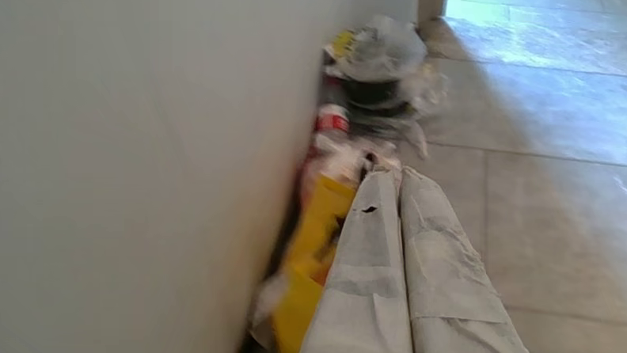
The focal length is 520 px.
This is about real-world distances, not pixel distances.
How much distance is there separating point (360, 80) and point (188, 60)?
572mm

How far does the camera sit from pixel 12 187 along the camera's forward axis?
1.043 feet

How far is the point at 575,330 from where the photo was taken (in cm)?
80.4

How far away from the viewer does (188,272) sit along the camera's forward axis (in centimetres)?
57.2

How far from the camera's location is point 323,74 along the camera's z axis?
1.15 m

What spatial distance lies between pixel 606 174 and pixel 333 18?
687 mm

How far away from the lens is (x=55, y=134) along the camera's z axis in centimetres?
35.0

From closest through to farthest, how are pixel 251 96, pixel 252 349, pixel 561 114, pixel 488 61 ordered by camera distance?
pixel 251 96 < pixel 252 349 < pixel 561 114 < pixel 488 61

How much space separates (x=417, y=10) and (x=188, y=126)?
1.03 m

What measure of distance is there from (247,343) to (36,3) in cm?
61.3

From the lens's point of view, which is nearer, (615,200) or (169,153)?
(169,153)

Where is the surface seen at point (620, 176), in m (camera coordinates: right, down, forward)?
(0.658, -0.001, 1.058)

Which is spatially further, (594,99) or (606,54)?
(606,54)

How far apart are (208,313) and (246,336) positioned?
17.2 centimetres

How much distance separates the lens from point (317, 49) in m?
1.06

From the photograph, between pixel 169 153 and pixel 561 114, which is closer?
pixel 169 153

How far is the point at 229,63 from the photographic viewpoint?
625 mm

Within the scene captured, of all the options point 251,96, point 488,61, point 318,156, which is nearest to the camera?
point 251,96

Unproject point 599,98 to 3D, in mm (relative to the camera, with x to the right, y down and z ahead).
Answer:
(722, -197, 1261)

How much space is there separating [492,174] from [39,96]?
3.052 ft

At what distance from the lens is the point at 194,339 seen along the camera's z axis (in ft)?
2.00

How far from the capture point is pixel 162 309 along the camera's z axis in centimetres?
52.1

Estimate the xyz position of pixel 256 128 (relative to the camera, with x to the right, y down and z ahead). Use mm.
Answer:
(-81, -67, 750)
